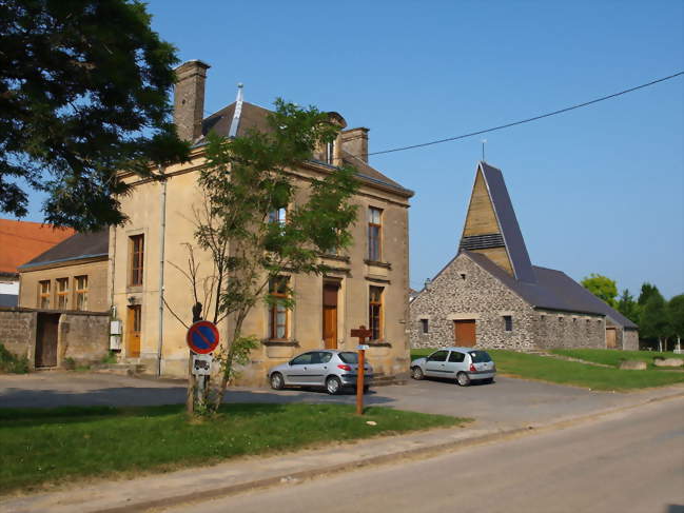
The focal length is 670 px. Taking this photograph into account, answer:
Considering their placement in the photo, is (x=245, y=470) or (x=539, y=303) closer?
(x=245, y=470)

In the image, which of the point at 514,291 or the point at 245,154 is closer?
the point at 245,154

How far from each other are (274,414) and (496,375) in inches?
766

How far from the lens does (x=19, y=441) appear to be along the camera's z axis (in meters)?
9.59

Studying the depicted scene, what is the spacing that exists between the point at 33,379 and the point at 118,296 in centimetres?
529

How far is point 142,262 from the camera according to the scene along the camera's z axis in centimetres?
2582

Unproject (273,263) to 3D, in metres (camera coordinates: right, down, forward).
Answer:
(-1.34, 0.14, 13.05)

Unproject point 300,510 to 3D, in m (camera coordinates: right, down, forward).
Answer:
(-0.46, 2.85, 7.50)

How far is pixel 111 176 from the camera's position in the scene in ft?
38.4

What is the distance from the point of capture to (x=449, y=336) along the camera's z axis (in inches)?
1968

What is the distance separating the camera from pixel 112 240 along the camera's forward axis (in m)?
26.9

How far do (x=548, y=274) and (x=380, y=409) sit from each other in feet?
152

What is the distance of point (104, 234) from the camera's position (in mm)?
32428

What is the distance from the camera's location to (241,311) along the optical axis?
12.9 metres

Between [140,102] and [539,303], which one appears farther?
[539,303]

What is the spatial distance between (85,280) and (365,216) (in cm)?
1296

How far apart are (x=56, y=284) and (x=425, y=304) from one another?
92.6 ft

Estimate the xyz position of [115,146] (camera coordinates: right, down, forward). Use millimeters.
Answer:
(-3928, -1900, 11591)

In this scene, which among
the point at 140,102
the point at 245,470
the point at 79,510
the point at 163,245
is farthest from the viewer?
the point at 163,245

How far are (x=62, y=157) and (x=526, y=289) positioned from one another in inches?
1668

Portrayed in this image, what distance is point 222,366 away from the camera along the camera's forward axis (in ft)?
41.7

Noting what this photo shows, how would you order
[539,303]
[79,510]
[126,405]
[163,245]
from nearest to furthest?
[79,510], [126,405], [163,245], [539,303]

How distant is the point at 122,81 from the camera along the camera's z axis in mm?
11013
